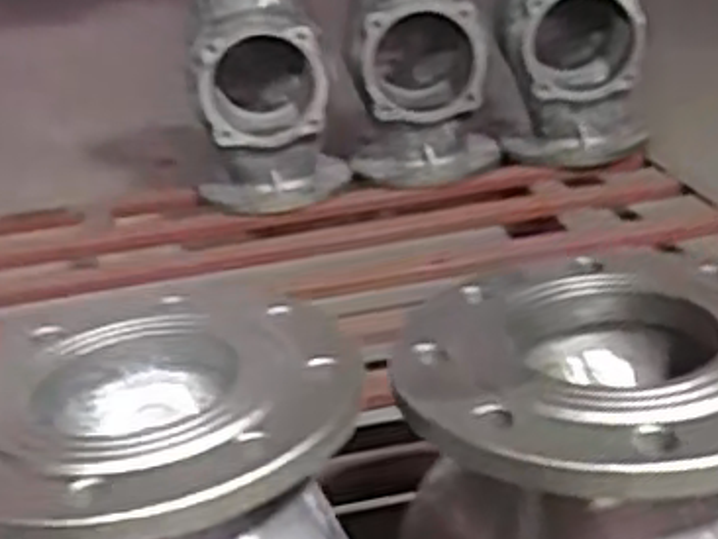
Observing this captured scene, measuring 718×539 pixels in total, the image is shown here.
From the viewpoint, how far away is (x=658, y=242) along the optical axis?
4.713 feet

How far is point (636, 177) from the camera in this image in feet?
4.913

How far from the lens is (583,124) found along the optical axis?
1.500 m

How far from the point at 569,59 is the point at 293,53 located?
16.54 inches

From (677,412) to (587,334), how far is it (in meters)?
0.117

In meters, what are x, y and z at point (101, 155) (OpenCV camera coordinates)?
(-0.650, -0.287, 2.794)

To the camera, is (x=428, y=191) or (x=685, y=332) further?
(x=428, y=191)

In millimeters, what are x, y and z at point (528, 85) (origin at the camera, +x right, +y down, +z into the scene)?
(237, -257, 1533)

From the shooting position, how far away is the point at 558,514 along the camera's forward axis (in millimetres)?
492

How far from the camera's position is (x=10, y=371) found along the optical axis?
0.560m

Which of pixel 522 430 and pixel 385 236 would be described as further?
pixel 385 236

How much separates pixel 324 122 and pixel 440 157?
17.4 centimetres

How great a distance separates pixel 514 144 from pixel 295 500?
114.6 cm

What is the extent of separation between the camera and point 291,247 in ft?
5.072

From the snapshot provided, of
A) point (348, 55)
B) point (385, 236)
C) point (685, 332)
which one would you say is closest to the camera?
point (685, 332)

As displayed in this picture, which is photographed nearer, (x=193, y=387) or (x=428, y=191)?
(x=193, y=387)

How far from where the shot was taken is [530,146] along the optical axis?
1583 mm

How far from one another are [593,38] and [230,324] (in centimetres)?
112.6

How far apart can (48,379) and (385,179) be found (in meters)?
1.046

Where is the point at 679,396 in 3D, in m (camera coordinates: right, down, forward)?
(0.137, 0.054, 0.472)

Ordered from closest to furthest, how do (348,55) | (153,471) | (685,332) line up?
(153,471), (685,332), (348,55)

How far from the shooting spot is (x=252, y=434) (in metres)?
0.488

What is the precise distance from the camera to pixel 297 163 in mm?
1570
